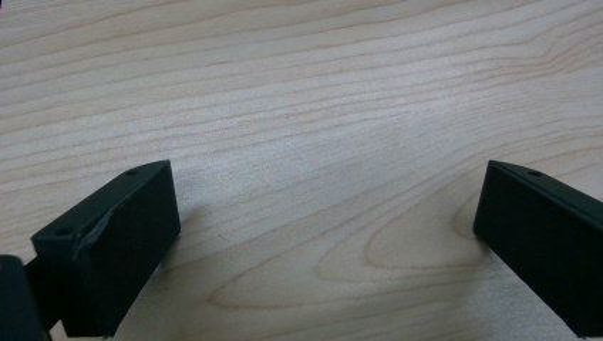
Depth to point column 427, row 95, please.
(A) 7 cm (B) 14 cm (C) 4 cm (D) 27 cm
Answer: (B) 14 cm
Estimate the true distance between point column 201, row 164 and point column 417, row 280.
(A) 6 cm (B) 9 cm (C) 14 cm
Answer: (B) 9 cm
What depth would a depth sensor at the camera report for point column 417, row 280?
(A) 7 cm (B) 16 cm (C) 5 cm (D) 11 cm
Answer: (D) 11 cm
